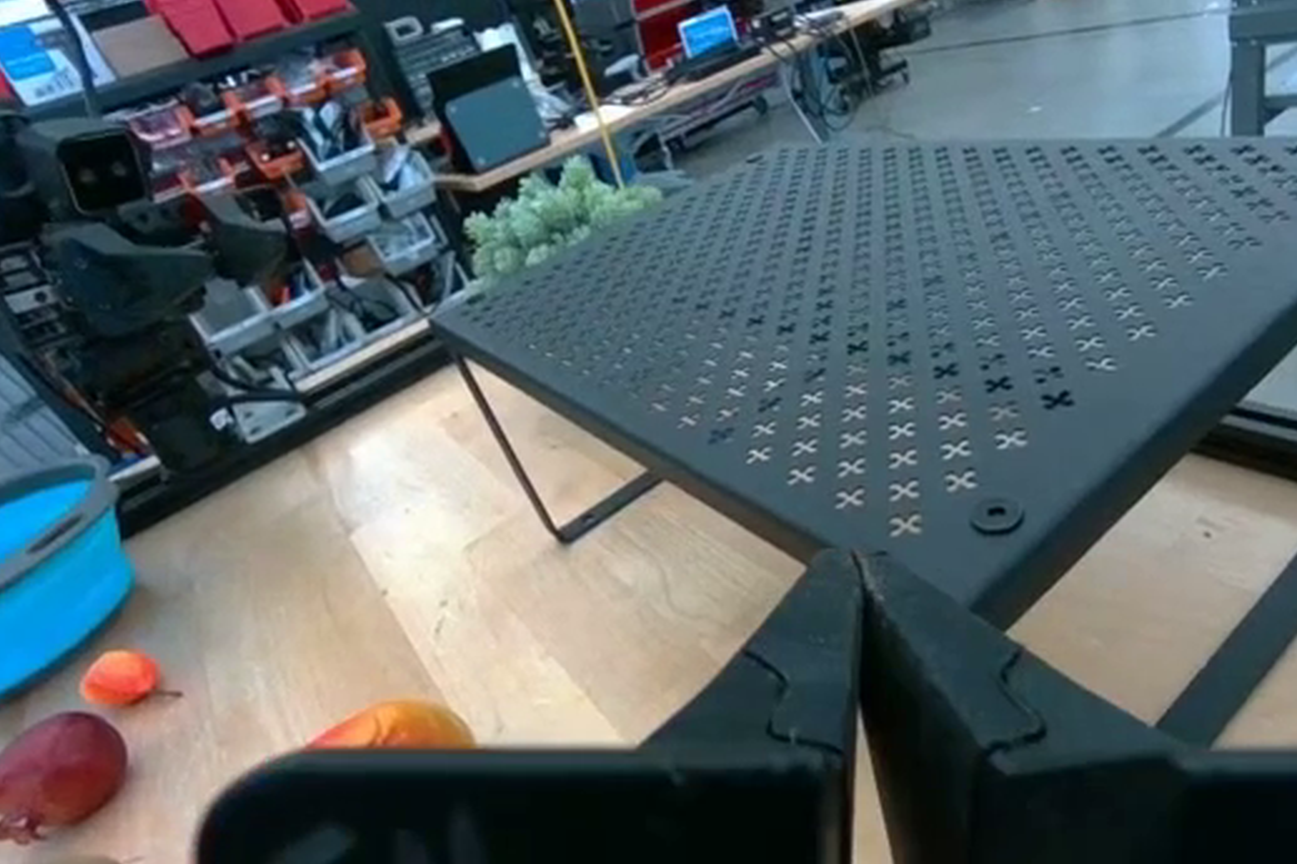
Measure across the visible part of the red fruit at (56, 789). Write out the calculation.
Actual size ≈ 4.5 cm
Opposite edges: (27, 732), (72, 821)
Size in the image = √((72 - 27)² + (821 - 732)²) = 100 px
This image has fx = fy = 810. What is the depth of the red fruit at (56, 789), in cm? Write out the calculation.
Depth = focal length × actual size / size in the image = 810 × 4.5 / 100 = 36.5 cm
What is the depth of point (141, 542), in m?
0.61
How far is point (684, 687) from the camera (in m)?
0.32
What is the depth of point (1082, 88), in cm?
377.9
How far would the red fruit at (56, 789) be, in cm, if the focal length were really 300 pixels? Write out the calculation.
Depth = focal length × actual size / size in the image = 300 × 4.5 / 100 = 13.5 cm
